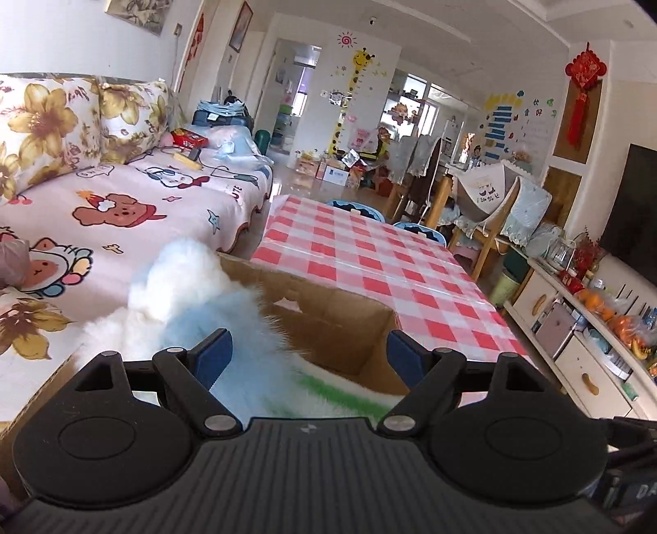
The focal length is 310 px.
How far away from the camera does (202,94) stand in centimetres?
226.0

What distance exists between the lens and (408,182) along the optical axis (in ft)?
7.37

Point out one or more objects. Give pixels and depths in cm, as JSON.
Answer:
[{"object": "sofa", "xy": [123, 206], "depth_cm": 70.9}, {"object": "open cardboard box", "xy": [329, 316], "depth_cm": 28.0}, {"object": "fluffy blue-and-white plush toy", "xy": [185, 296], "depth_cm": 15.0}]

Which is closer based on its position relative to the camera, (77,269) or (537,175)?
(77,269)

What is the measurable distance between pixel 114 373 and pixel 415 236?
36.83 inches

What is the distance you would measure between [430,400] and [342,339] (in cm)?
22.0

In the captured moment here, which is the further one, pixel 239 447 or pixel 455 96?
pixel 455 96

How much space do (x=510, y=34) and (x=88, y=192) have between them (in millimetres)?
2985

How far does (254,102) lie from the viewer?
347.4cm

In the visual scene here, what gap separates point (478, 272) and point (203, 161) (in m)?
1.68

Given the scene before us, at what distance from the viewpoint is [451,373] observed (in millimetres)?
80

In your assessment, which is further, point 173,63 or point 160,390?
point 173,63

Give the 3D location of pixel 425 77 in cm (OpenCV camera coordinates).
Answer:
(162.5, -262.8, 360.4)

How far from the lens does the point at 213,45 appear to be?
2.07 metres

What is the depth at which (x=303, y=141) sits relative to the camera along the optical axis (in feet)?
12.13

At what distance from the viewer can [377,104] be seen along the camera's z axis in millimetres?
3463

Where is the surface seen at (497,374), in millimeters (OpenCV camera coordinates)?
(54, 34, 73)

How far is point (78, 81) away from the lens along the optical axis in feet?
2.00
